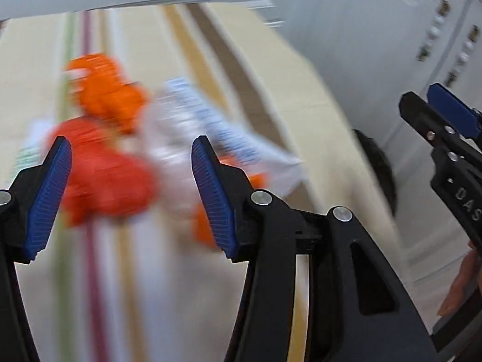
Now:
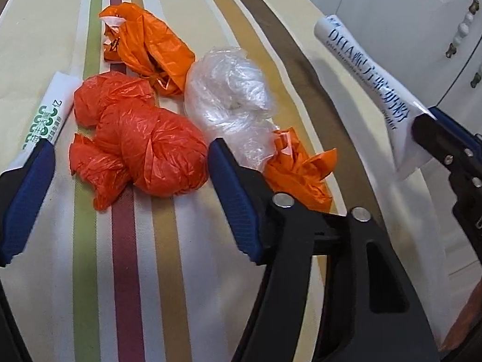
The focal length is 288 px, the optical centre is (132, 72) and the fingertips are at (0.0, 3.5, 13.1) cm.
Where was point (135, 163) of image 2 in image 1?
[95, 193]
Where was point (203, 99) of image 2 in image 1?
[153, 137]
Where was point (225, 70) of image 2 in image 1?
[169, 112]
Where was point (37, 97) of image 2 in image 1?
[20, 140]
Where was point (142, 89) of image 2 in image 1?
[102, 132]
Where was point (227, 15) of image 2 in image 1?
[187, 51]
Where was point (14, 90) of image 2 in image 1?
[1, 133]
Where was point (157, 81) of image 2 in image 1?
[114, 125]
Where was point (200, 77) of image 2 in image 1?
[149, 118]
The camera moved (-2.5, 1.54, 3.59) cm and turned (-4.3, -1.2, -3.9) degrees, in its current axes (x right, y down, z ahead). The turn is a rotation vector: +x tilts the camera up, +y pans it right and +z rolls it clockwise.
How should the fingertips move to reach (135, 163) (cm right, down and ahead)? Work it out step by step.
In image 1: (95, 193)
Lens distortion: too large to triangulate
Estimated depth ≈ 12.1 cm
Right of the camera ≈ 0.1 cm
Down from the camera ≈ 4.0 cm
Offset = (right, down, depth) - fingertips = (0.1, 4.0, 12.1) - (0.0, 3.5, 13.1) = (0.1, 0.5, -1.0) cm
Between the fingers? yes
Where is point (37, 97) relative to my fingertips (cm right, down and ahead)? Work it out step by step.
In image 1: (20, 140)
Lens distortion: too large to triangulate
Estimated depth ≈ 19.3 cm
Right of the camera ≈ -6.7 cm
Down from the camera ≈ 1.8 cm
Offset = (right, down, depth) - fingertips = (-6.7, 1.8, 19.3) - (0.0, 3.5, 13.1) = (-6.7, -1.7, 6.2) cm
Between the fingers? no
